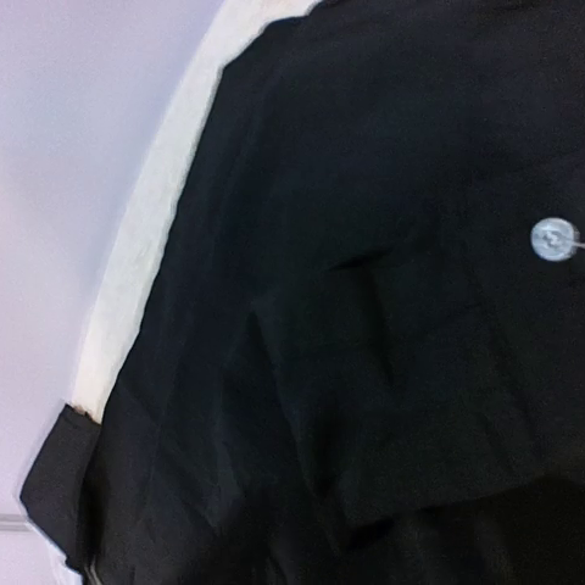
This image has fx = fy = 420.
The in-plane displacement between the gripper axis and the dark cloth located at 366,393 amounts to 8 millimeters right and 13 millimeters up.
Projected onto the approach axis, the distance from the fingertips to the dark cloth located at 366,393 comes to 28 millimeters.
